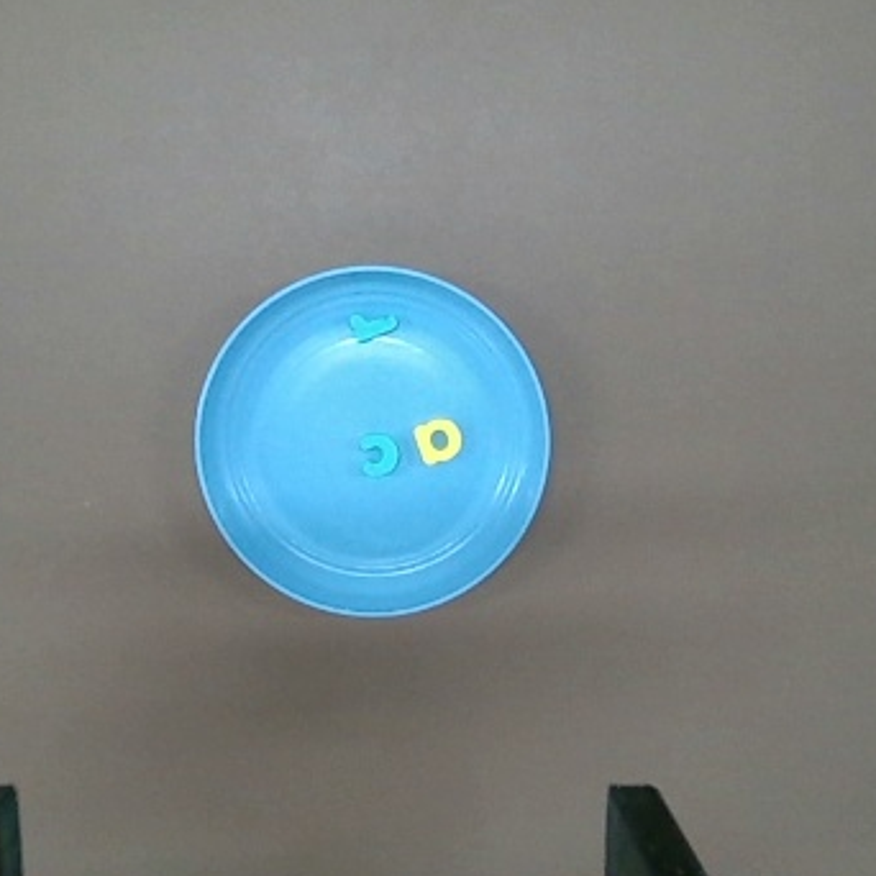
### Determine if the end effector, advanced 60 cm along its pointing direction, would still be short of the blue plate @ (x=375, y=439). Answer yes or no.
No.

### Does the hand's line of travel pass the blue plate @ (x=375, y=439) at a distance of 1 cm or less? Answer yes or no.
No.

